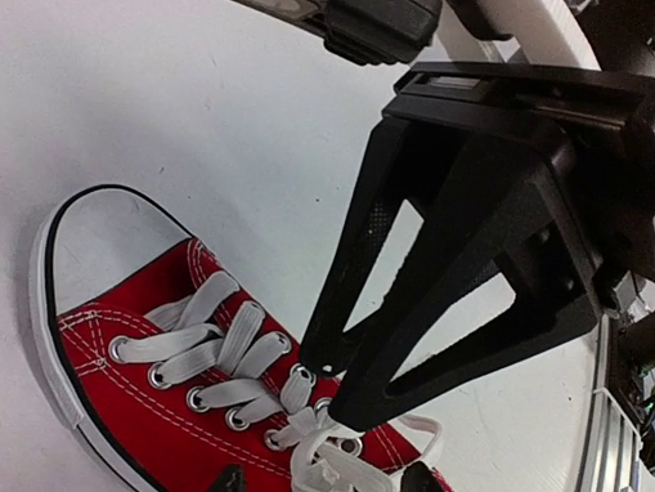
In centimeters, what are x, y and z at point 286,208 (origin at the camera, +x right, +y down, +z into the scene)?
(-2.7, -2.5, 28.5)

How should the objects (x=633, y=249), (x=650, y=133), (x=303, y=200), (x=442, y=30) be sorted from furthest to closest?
(x=303, y=200) > (x=442, y=30) > (x=633, y=249) > (x=650, y=133)

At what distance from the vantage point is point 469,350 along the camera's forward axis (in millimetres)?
113

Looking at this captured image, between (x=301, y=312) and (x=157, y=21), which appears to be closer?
(x=301, y=312)

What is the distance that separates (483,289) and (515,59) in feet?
1.00

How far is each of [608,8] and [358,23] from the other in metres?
0.09

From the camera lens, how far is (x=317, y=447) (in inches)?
4.88

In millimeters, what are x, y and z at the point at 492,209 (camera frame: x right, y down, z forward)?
(33, -8, 85)

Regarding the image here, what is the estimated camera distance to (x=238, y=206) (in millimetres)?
263

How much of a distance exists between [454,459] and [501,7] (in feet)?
0.79

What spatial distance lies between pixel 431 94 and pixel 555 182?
0.05 metres

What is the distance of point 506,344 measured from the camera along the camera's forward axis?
0.359 feet

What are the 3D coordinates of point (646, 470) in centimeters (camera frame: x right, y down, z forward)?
(33.7, 23.5, 33.5)

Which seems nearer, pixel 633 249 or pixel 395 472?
pixel 633 249

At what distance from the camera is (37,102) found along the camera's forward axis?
0.22m

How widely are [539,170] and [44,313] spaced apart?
0.16 meters

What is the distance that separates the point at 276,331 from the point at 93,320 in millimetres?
67

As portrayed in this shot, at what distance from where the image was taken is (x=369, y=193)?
0.12m

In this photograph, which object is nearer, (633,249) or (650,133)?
(650,133)

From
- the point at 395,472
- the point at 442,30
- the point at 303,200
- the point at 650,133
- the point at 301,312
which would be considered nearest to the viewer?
the point at 650,133

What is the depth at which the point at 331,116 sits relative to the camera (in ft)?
1.28

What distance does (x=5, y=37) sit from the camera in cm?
23.0

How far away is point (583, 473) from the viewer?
0.962 feet
